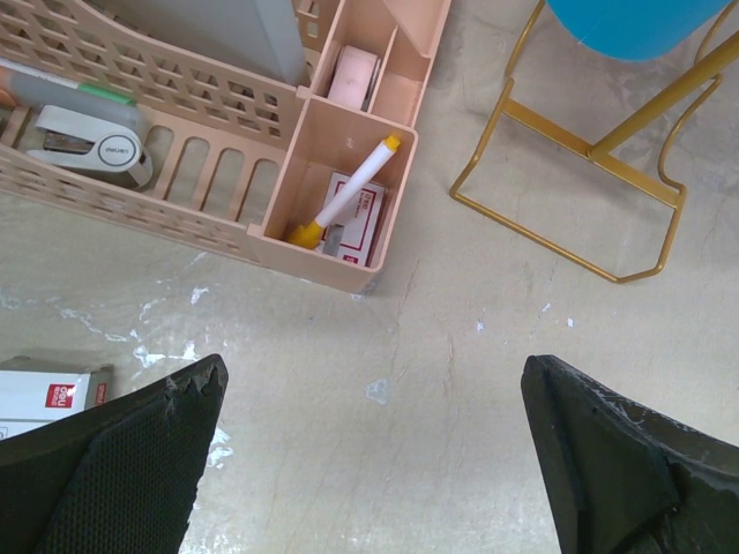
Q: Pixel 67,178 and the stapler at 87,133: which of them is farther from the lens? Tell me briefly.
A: The stapler at 87,133, by depth.
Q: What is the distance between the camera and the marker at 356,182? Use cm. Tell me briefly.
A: Estimated at 29.0cm.
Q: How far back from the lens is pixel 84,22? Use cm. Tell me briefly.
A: It's about 26.0cm away.
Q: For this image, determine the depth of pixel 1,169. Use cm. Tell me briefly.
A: It's about 27.2cm away.
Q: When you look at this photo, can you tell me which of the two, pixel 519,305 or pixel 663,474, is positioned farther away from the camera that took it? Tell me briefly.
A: Pixel 519,305 is the more distant one.
